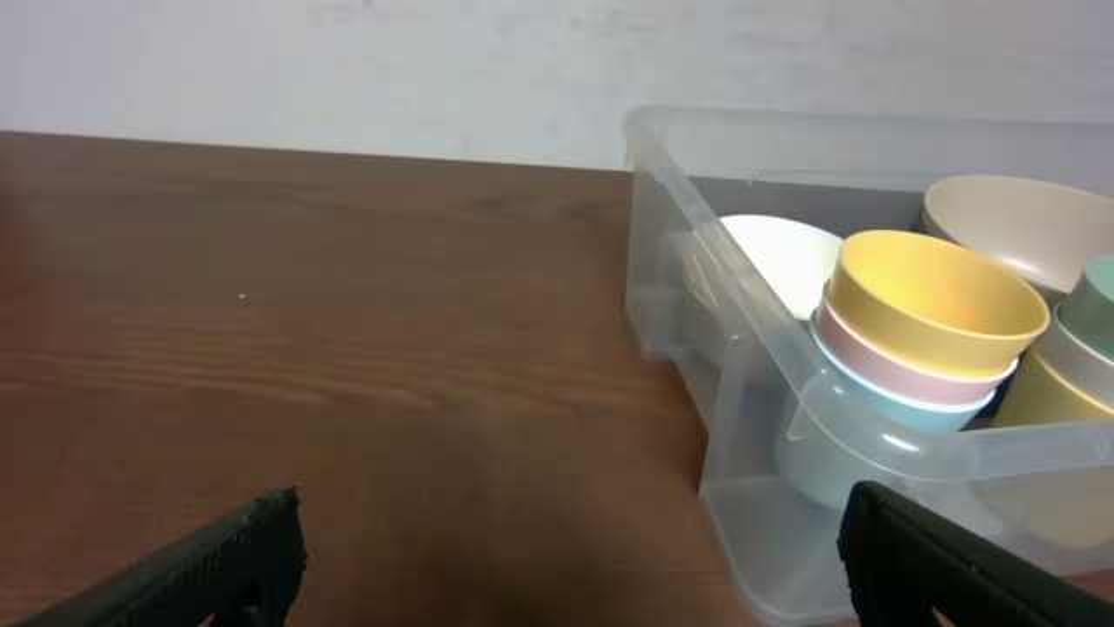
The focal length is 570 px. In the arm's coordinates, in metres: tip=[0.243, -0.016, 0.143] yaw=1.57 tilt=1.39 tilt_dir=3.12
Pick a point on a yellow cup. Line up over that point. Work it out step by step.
Yellow cup: pixel (937, 305)
Spot straight below the gripper: below the picture
Offset right in the picture ≈ 0.164 m
Offset up in the picture ≈ 0.135 m
Picture right, in the arm's axes = (cos(yaw), sin(yaw)) = (cos(1.57), sin(1.57)) = (0.001, 1.000)
Picture up, in the arm's axes = (-sin(yaw), cos(yaw)) = (-1.000, 0.001)
Move = offset right · picture right + offset up · picture up = 0.164 · (0.001, 1.000) + 0.135 · (-1.000, 0.001) = (-0.135, 0.164) m
New position = tip + move = (0.243, -0.016) + (-0.135, 0.164) = (0.108, 0.148) m
Length of the move = √((-0.135)² + 0.164²) = 0.212 m
Lined up already (within 0.02 m)? 0.212 ≥ 0.02, so no
